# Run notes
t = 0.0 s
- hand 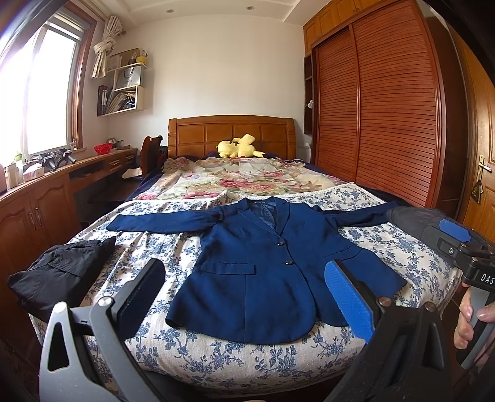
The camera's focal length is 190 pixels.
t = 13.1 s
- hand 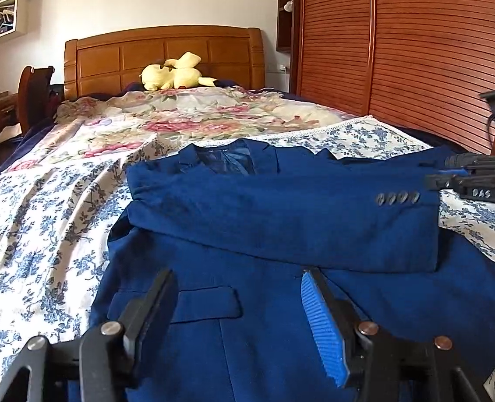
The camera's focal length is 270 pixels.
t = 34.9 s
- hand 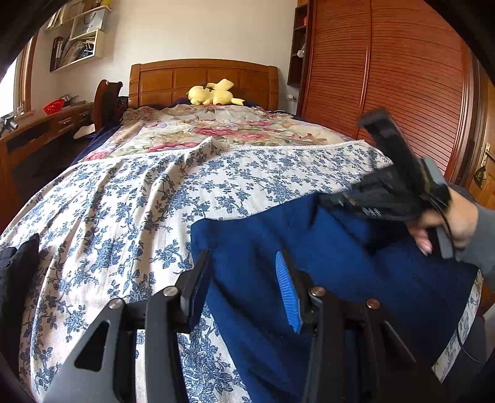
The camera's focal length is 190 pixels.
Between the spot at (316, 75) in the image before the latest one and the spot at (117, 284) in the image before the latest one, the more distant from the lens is the spot at (316, 75) in the image before the latest one.
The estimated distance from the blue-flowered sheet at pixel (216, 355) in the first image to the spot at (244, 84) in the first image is 2.3m.
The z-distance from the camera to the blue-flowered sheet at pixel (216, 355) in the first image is 0.2m.
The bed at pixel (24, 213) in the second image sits 0.4m from the camera.
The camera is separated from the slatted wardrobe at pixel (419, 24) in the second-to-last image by 0.7m.
